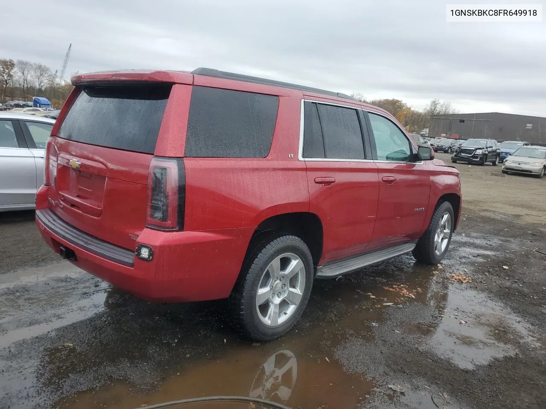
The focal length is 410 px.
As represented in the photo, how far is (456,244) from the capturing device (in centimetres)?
680

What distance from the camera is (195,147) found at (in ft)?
8.60

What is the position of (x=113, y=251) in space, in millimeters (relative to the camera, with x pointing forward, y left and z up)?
(2738, 1071, -314)

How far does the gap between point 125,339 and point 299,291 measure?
140 centimetres

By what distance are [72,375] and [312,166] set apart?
227 cm

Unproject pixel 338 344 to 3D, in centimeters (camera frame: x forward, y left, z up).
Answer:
(329, -53, -113)

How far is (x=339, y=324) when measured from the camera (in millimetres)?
3631

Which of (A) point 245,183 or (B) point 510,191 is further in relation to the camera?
(B) point 510,191

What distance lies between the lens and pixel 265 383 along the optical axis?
107 inches

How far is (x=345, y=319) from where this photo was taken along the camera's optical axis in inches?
147

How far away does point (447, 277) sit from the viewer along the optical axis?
5.14 m

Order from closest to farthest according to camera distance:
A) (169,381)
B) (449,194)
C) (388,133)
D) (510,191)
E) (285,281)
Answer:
1. (169,381)
2. (285,281)
3. (388,133)
4. (449,194)
5. (510,191)

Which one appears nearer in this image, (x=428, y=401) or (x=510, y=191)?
(x=428, y=401)

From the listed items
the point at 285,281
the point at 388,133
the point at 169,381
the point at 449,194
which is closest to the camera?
the point at 169,381

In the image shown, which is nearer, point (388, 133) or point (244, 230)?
point (244, 230)

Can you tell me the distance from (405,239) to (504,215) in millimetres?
6203

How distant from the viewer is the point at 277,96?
10.5ft

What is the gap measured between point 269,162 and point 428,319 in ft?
7.40

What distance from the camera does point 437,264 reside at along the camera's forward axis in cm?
562

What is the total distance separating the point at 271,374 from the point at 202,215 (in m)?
1.21

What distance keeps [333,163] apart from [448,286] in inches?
95.7

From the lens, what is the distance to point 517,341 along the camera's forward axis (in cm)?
362

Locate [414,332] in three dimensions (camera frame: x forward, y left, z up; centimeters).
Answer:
(360, -125, -114)
